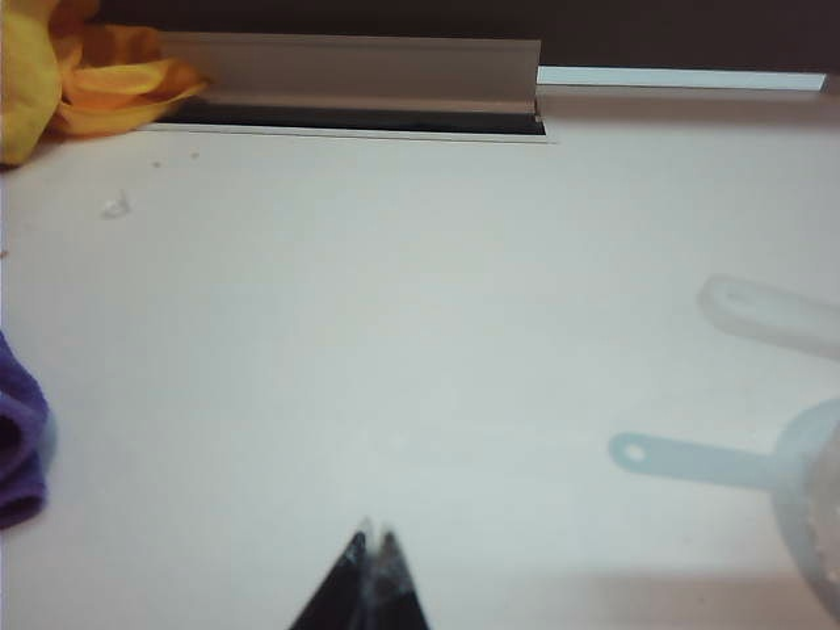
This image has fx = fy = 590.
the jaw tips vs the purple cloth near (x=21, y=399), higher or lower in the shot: lower
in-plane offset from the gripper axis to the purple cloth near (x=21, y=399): 16.5 cm left, 7.3 cm down
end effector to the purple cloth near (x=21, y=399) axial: 13.7 cm
